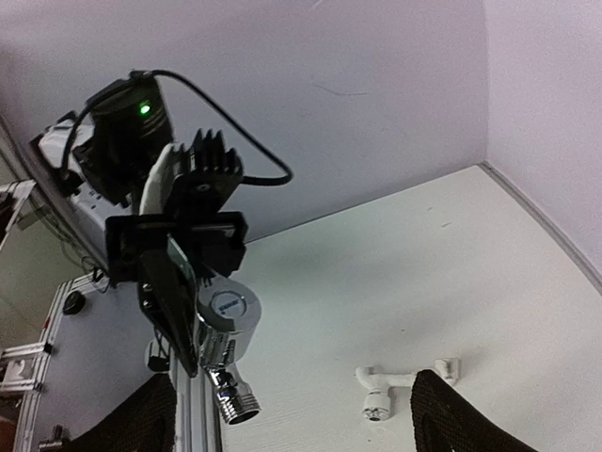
In a camera frame with z pointing forward, is the z-offset from the faucet near (223, 339) to the pipe near (380, 381) negative or positive? -> Positive
Sorting the pipe near (380, 381) and the faucet near (223, 339) by pixel x in ascending order, which comes first, the faucet near (223, 339) or the pipe near (380, 381)? -> The faucet
If the pipe near (380, 381) shifted slightly right in the frame, would the horizontal distance between the pipe near (380, 381) and the faucet near (223, 339) shrink? -> No
